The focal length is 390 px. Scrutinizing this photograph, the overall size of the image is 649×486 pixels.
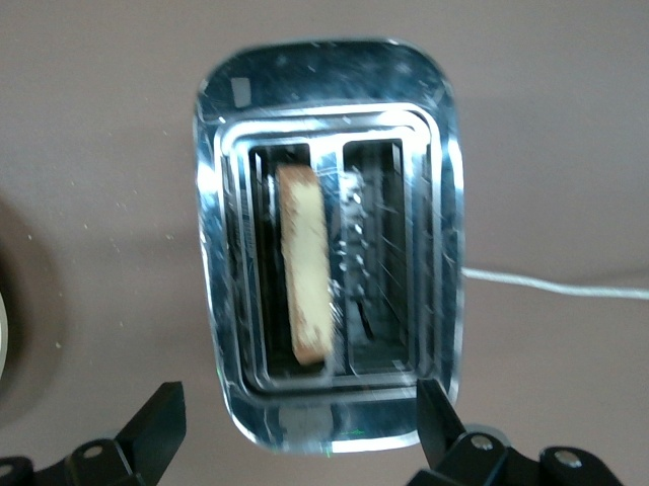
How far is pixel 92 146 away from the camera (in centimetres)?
39.0

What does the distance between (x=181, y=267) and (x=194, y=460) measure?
22.6 centimetres

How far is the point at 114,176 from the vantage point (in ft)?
1.295

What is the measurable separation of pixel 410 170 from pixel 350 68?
6.5 centimetres

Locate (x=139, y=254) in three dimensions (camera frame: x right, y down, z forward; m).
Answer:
(-0.196, 0.011, 0.408)

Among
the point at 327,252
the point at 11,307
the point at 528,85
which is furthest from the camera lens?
the point at 11,307

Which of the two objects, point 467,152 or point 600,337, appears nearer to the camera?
point 467,152

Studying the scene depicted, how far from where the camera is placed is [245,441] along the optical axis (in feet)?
1.460

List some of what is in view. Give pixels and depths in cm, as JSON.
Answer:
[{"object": "toast", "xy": [306, 263], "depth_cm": 21.1}]

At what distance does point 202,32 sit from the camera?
37.5cm

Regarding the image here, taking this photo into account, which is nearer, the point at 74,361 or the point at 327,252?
the point at 327,252

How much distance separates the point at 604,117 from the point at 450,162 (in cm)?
28.2

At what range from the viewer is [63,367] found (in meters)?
0.426

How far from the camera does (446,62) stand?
381 millimetres

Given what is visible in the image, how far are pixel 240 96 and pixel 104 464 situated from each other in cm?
17.6

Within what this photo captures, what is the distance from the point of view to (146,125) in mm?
387

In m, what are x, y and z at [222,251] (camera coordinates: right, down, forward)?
(-0.060, 0.004, 0.226)

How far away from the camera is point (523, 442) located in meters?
0.447
